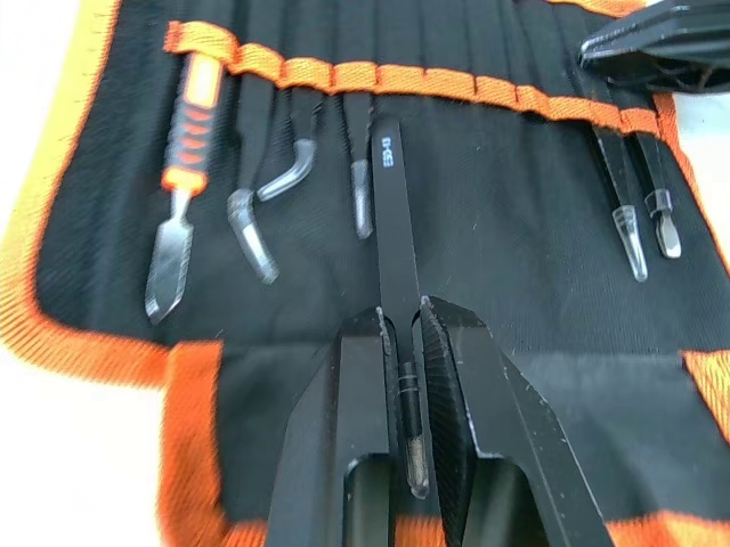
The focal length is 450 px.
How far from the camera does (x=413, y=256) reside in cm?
10.3

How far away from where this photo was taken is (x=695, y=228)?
0.152 m

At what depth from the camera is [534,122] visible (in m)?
0.149

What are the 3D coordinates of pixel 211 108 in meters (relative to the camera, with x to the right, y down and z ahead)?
(-0.041, -0.044, 0.119)

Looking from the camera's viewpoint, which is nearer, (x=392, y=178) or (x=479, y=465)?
(x=479, y=465)

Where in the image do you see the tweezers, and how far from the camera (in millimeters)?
(394, 218), 113 millimeters

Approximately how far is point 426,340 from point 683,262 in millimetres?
109

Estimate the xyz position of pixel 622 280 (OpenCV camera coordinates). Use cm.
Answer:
(7.8, 0.2, 13.6)

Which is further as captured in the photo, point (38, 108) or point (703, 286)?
point (703, 286)

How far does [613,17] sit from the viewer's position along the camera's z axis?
7.04 inches

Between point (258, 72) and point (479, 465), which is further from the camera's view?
point (258, 72)

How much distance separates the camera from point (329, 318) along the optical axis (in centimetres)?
10.8

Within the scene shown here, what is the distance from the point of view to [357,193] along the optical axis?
12.3 centimetres

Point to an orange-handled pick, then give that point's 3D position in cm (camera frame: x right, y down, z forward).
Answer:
(184,184), at (-4.5, -2.2, 11.1)

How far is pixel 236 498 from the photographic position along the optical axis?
0.093 metres

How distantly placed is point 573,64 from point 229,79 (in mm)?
123

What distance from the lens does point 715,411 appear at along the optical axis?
125mm

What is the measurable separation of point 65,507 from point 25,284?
0.151 ft

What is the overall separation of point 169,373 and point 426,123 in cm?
10.0
